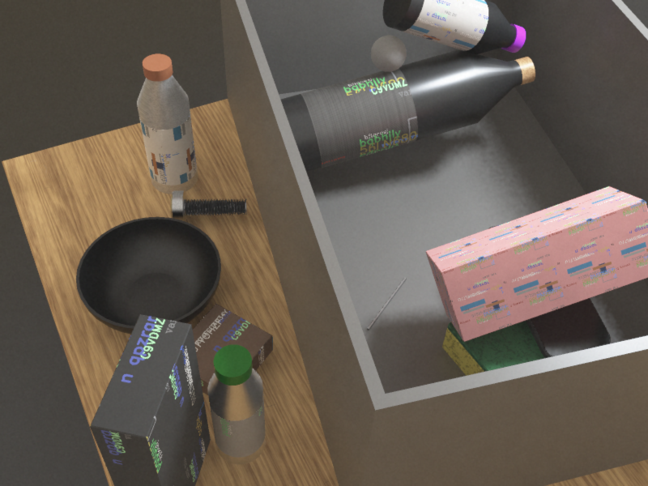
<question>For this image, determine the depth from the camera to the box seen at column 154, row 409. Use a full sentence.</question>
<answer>Relative to the camera, the box seen at column 154, row 409 sits at a depth of 0.525 meters.</answer>
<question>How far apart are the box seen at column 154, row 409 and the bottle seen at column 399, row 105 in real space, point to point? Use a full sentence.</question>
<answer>The estimated distance from the bottle seen at column 399, row 105 to the box seen at column 154, row 409 is 0.468 meters.</answer>
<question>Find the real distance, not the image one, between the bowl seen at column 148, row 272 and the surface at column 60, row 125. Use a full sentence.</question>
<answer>Between the bowl seen at column 148, row 272 and the surface at column 60, row 125, the distance is 1.717 meters.</answer>
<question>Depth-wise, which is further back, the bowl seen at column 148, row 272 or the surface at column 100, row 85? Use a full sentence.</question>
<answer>In terms of distance to the camera, between the bowl seen at column 148, row 272 and the surface at column 100, row 85 the larger belongs to the surface at column 100, row 85.</answer>
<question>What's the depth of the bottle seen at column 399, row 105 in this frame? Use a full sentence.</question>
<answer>From where the picture was taken, the bottle seen at column 399, row 105 is about 0.855 meters away.</answer>
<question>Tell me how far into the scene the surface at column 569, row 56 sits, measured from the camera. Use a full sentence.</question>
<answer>The camera is separated from the surface at column 569, row 56 by 0.920 meters.</answer>
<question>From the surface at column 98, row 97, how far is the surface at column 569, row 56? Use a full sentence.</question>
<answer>The segment joining the surface at column 98, row 97 and the surface at column 569, row 56 has a length of 1.874 meters.</answer>
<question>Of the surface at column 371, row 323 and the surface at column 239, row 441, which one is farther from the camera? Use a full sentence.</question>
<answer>Between the surface at column 239, row 441 and the surface at column 371, row 323, the one lying at greater depth is the surface at column 371, row 323.</answer>
